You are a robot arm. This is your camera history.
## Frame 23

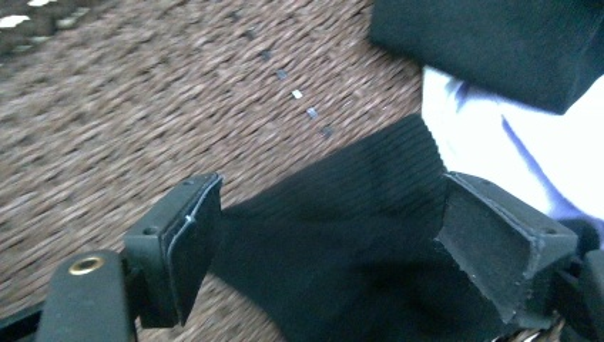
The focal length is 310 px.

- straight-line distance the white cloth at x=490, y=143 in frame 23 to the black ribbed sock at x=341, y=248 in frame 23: 8.0 cm.
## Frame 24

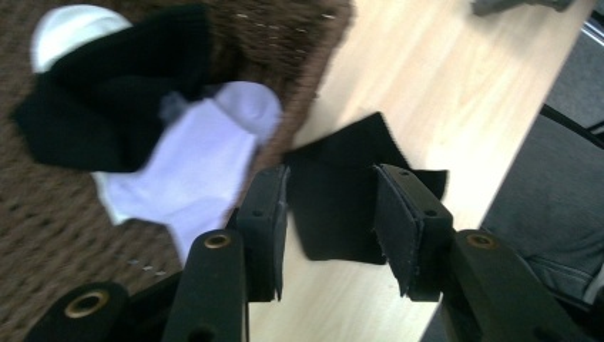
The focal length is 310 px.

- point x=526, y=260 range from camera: 41.7 cm.
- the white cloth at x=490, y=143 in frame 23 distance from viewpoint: 13.1 cm.
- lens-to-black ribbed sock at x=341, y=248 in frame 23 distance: 14.4 cm.
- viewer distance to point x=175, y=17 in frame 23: 15.1 cm.
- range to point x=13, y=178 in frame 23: 14.8 cm.
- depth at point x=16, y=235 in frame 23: 14.8 cm.
